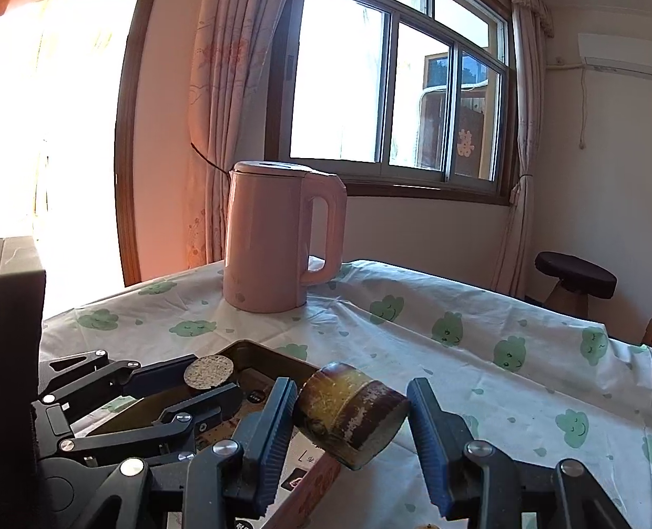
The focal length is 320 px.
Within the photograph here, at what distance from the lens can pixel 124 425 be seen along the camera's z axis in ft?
0.630

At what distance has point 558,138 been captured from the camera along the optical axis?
1862 mm

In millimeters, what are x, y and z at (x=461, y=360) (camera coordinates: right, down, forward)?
(168, 117, 363)

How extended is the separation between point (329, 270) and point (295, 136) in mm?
980

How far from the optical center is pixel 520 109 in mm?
1773

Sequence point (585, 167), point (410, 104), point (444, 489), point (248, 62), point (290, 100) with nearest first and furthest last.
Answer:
1. point (444, 489)
2. point (248, 62)
3. point (290, 100)
4. point (410, 104)
5. point (585, 167)

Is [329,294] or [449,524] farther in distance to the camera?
[329,294]

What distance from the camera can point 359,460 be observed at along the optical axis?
9.2 centimetres

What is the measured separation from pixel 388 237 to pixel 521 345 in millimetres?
1253

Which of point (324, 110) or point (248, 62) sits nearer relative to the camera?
point (248, 62)

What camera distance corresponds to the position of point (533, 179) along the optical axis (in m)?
2.079

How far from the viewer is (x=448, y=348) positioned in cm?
38.3

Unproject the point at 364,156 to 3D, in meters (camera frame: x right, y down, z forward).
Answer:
(0.176, -0.525, 1.492)

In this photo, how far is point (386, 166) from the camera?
5.013 ft

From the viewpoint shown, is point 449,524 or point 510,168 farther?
point 510,168

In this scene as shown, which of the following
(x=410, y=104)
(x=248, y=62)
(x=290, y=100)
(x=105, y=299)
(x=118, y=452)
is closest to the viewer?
(x=118, y=452)

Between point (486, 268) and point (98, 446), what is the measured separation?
2381mm

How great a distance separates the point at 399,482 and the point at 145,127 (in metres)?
1.147

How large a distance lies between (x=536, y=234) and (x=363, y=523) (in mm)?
2563

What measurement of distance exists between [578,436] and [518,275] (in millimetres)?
2173

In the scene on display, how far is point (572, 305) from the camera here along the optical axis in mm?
1568

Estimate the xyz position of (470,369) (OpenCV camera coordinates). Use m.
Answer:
(0.174, 0.124, 0.347)

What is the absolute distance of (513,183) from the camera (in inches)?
79.52
